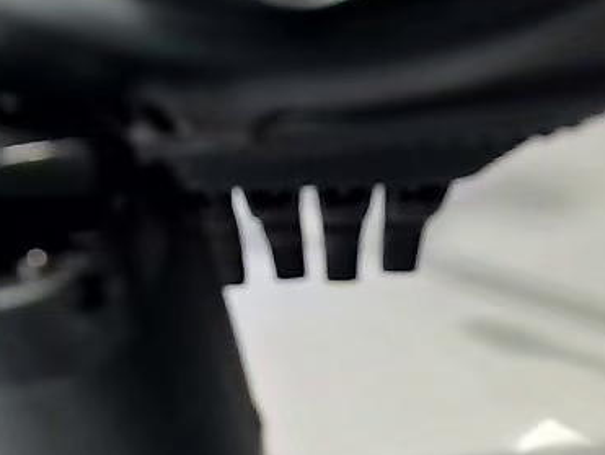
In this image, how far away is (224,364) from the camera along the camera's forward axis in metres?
0.078

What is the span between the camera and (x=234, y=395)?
3.22 inches

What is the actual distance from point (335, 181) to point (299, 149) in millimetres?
13

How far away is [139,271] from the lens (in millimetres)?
62

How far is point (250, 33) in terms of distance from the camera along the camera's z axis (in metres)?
0.050

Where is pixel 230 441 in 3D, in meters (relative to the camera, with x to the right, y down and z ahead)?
(-0.012, 0.036, 0.080)

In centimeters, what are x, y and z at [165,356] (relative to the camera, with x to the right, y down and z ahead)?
(-1.8, 1.7, 6.5)

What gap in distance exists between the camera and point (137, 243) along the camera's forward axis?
6.2 centimetres

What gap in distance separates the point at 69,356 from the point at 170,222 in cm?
2.1

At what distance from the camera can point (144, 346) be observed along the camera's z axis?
0.204ft

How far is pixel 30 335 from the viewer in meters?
0.052

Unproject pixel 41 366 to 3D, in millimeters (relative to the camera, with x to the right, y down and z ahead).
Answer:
(-28, 15, 54)

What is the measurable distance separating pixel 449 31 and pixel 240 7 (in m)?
0.020

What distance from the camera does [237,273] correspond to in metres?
0.129

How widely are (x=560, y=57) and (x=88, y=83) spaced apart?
0.155 ft

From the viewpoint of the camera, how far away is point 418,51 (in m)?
0.051

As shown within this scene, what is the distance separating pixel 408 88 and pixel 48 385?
0.051 metres
